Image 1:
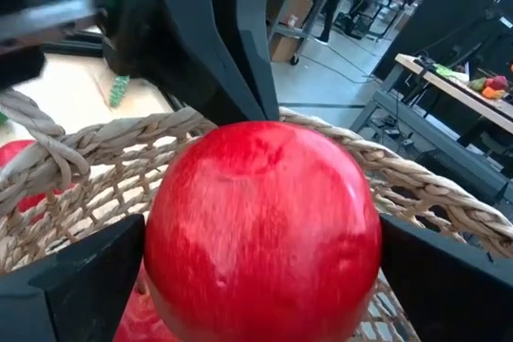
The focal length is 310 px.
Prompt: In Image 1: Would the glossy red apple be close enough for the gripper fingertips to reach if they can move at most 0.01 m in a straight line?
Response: No.

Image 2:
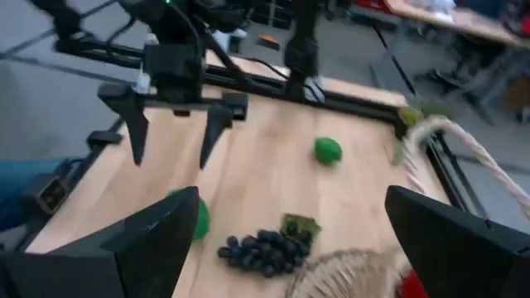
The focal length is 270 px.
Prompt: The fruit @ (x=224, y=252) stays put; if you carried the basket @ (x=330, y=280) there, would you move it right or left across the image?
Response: Left.

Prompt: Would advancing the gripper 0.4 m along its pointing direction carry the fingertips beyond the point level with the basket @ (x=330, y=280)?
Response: Yes.

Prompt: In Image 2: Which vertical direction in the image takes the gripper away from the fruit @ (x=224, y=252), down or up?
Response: Up.

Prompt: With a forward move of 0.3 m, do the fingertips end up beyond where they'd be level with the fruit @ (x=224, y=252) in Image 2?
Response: Yes.

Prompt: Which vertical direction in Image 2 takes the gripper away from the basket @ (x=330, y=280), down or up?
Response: Up.

